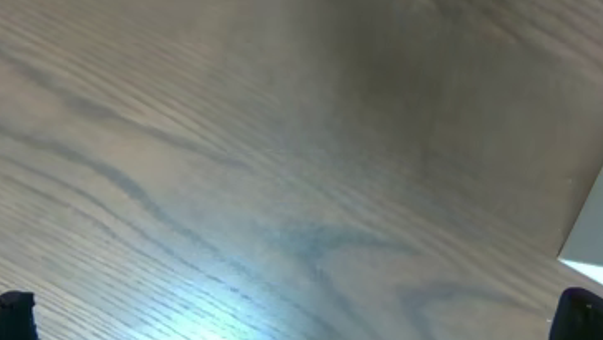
<question>Check whether the distance from the camera to the spot at (305, 2) is below 100 centimeters. (yes/no)</question>
<answer>yes</answer>
<question>Straight-line distance, the spot at (280, 138) to the spot at (446, 34), in cm?</question>
<answer>about 15.7 centimeters</answer>
<question>Quick one: depth of the spot at (567, 264), in cm?</question>
<answer>about 41.1 centimeters</answer>
